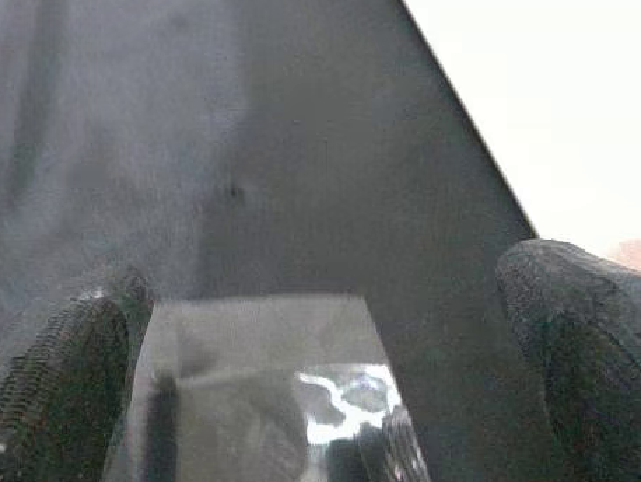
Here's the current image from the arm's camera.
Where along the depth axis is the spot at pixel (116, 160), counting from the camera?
The depth is 6.8 inches.
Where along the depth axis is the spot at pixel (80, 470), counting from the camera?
The depth is 2.8 inches.
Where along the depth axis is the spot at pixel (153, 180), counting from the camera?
The depth is 6.7 inches.
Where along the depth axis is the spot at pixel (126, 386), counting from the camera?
The depth is 3.5 inches.
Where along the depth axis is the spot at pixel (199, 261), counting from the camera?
The depth is 6.1 inches.
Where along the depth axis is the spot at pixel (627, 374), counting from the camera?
The depth is 2.7 inches.
